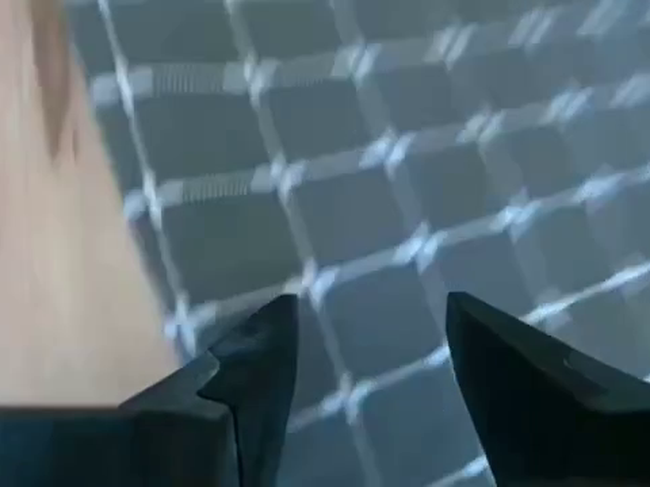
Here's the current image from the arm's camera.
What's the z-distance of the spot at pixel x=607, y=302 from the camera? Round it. 14 cm.
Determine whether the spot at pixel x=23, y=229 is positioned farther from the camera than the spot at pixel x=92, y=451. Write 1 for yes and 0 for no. 1
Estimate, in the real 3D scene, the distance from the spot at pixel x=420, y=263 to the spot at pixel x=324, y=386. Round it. 4 cm.
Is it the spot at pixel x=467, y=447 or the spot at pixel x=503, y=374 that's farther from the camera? The spot at pixel x=467, y=447.
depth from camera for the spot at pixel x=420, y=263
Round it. 13 cm.
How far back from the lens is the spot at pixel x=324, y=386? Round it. 12 cm.
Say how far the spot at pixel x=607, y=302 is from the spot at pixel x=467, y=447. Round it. 7 cm.
